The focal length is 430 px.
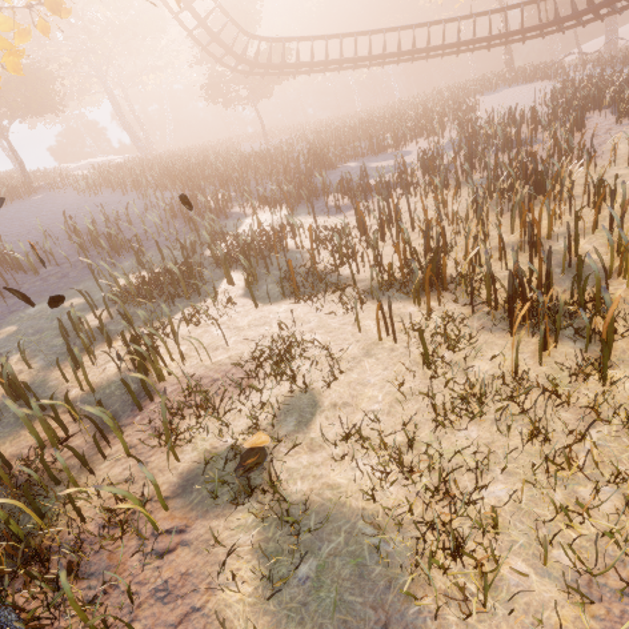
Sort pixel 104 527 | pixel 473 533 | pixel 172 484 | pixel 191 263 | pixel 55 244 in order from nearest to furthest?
pixel 473 533
pixel 104 527
pixel 172 484
pixel 191 263
pixel 55 244

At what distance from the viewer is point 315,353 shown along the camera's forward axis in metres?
7.27

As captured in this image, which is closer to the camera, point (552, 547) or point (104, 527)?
point (552, 547)

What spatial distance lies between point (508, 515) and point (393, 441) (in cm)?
142

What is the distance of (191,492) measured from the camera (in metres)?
5.63

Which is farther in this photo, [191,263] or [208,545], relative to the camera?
[191,263]

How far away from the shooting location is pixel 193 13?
20.5 meters

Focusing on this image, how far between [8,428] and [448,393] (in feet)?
24.0

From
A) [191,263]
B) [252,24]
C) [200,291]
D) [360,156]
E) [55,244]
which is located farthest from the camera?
[252,24]

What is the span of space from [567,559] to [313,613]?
2340 millimetres

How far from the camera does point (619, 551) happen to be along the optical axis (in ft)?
12.3

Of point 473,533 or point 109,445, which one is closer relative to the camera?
point 473,533

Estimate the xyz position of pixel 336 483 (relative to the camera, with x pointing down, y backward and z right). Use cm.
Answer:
(200, -522, 28)

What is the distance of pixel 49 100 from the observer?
3116cm

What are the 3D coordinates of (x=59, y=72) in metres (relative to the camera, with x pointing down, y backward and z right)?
(-22.80, -40.45, -23.81)

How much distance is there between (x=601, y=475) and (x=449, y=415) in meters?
1.83

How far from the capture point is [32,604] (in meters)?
4.83

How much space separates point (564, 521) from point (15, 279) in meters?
15.1

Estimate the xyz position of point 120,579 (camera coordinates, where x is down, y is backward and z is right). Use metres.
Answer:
(2.62, -4.53, -1.92)

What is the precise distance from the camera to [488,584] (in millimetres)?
3830

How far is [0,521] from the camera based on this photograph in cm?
588

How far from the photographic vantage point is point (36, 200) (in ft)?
91.0

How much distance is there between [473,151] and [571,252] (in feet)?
27.5
